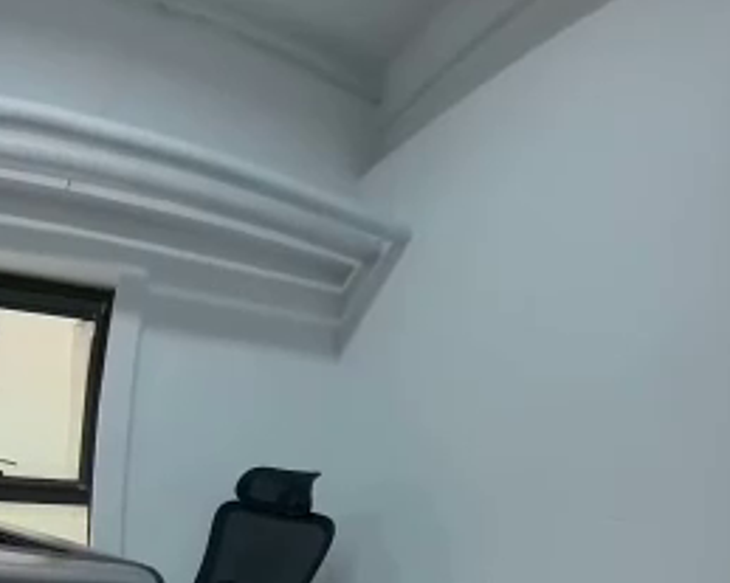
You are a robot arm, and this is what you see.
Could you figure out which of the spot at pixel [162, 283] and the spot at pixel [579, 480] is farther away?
the spot at pixel [162, 283]
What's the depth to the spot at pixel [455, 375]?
4.6 ft
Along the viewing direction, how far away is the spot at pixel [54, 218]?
4.8 ft
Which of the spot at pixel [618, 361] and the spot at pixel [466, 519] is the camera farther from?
the spot at pixel [466, 519]
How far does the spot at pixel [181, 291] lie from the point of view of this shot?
5.6 ft
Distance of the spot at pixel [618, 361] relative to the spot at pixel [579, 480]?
1.0 ft
